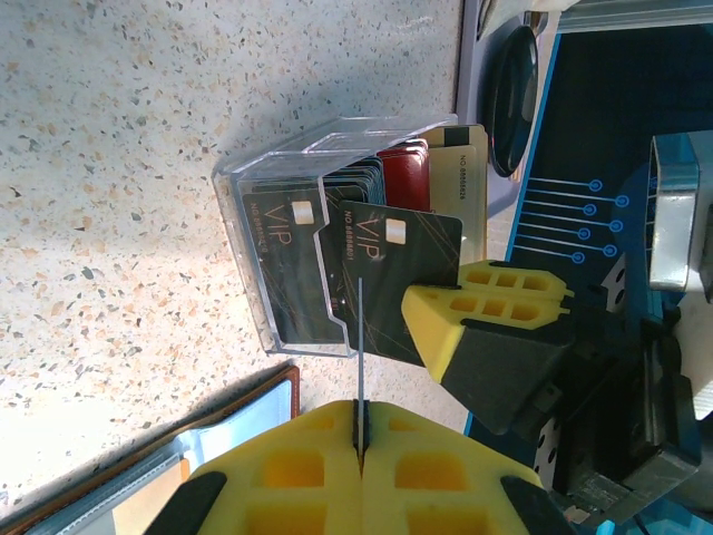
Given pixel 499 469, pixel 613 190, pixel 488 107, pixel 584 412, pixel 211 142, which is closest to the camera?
pixel 499 469

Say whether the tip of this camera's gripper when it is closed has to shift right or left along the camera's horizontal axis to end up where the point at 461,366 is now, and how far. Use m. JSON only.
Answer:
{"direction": "right", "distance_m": 0.040}

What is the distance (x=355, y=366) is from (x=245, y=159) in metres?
0.19

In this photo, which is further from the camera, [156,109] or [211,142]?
[211,142]

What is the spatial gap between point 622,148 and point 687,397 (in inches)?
24.12

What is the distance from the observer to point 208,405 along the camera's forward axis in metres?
0.21

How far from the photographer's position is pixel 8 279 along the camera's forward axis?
5.25 inches

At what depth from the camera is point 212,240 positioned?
0.639 ft

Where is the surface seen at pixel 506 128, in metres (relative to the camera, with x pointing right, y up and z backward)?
(0.157, 0.145, -0.453)

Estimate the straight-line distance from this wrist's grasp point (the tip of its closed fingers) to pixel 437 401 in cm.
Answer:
44.8

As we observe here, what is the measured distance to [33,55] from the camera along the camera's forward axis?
127 mm

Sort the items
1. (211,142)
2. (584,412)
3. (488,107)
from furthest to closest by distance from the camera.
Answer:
(488,107), (211,142), (584,412)

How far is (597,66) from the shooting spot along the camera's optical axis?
0.66 meters

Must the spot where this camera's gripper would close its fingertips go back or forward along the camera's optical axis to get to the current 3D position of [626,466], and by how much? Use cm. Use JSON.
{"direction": "forward", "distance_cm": 4.3}

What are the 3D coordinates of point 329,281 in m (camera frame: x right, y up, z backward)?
(-0.013, -0.007, -0.207)

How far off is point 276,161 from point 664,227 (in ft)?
0.49

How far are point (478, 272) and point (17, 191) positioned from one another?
0.17 meters

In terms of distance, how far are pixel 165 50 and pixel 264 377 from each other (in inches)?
6.59

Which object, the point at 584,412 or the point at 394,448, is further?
the point at 584,412

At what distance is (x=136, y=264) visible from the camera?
16.7cm

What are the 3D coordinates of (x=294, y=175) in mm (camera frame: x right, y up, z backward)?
(-26, 38, -179)

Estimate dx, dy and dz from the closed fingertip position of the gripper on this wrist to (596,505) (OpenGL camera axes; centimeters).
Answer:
(7.9, -4.5, -5.0)

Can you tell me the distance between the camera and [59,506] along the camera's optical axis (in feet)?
0.52

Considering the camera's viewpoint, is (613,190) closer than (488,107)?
No

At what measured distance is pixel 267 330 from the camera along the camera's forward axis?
0.24 metres

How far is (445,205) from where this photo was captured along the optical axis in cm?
23.9

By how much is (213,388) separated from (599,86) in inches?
27.83
